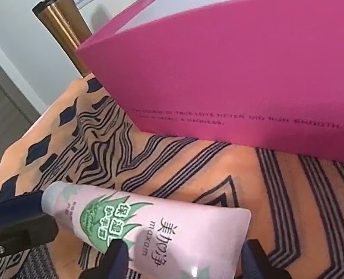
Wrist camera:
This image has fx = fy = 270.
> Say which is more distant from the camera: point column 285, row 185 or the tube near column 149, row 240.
Looking at point column 285, row 185 and the tube near column 149, row 240, the one further back is point column 285, row 185.
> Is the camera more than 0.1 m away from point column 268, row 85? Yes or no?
yes
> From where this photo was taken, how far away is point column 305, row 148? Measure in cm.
The depth of point column 305, row 148 is 15.2 cm.
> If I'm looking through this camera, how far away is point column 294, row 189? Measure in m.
The depth of point column 294, row 189 is 0.142 m.
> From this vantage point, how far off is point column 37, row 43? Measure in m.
In camera coordinates, point column 37, row 43 has a depth of 0.907 m.
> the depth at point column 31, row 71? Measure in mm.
The distance from the camera to point column 31, row 71 is 1151 mm.
